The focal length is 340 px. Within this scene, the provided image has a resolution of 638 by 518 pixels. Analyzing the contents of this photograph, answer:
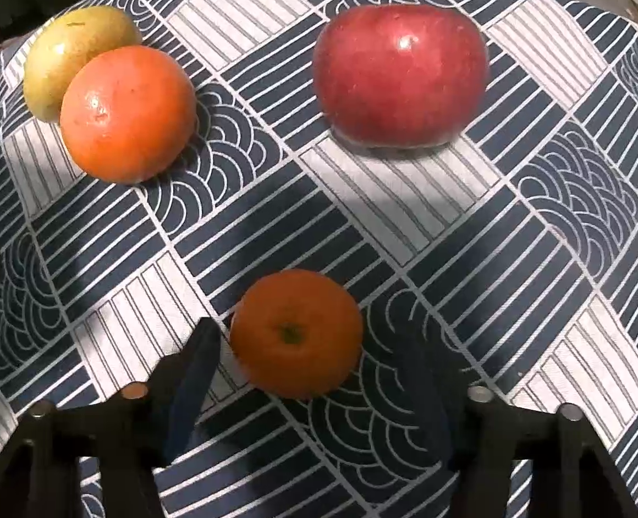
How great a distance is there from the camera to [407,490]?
11.2 cm

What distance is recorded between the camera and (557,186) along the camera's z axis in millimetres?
141

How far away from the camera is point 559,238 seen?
0.135 meters

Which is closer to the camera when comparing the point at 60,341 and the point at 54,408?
the point at 54,408

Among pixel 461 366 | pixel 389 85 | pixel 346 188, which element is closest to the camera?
pixel 389 85

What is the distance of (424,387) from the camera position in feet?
0.283

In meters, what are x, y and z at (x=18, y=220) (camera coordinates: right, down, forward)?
(-0.186, -0.021, 0.149)

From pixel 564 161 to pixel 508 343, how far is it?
10.3 centimetres

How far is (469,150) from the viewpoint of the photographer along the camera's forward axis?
0.151 metres

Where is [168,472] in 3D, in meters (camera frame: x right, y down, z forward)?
(-0.064, 0.094, 0.116)

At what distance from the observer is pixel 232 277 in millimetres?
146

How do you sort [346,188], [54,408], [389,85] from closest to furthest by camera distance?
[54,408], [389,85], [346,188]

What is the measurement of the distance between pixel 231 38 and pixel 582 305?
0.244 m

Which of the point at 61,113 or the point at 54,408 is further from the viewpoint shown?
the point at 61,113

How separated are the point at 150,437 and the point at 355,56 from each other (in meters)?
0.128

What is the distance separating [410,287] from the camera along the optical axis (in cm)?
13.9

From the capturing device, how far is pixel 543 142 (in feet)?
0.481

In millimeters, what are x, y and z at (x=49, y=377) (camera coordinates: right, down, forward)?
(-142, 66, 131)

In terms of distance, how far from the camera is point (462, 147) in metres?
0.151

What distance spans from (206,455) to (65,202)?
15.7 centimetres

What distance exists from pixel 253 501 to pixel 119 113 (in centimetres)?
16.9

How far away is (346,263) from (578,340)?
119 mm

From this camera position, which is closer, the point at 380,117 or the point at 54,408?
the point at 54,408
